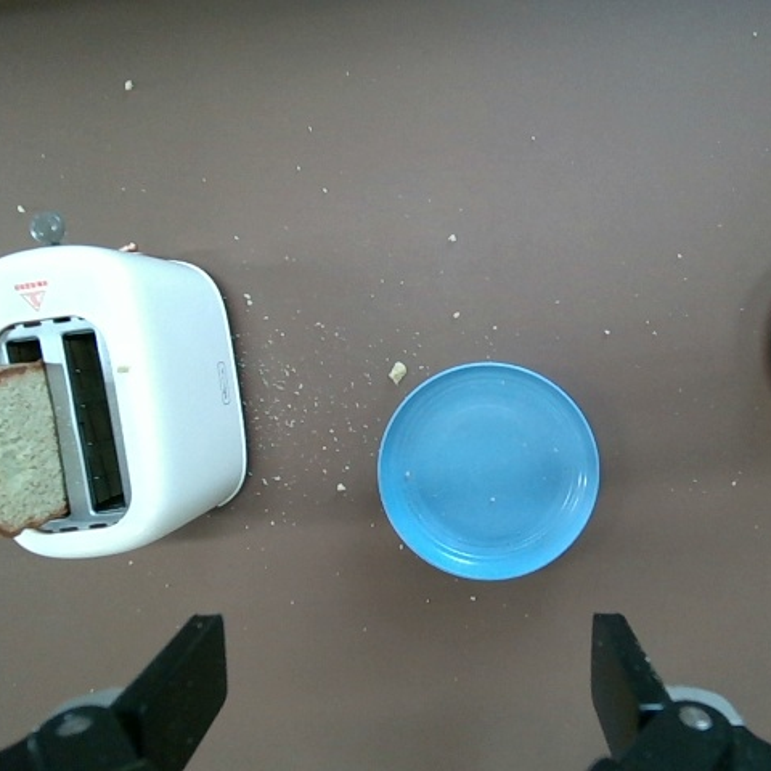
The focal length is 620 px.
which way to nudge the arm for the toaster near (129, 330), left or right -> left
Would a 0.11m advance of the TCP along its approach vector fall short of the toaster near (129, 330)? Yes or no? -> Yes
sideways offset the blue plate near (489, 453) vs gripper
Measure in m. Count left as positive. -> -0.045
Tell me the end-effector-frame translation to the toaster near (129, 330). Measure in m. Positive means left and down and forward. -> (0.210, -0.082, 0.266)
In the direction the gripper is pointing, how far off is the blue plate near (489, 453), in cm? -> 40.6
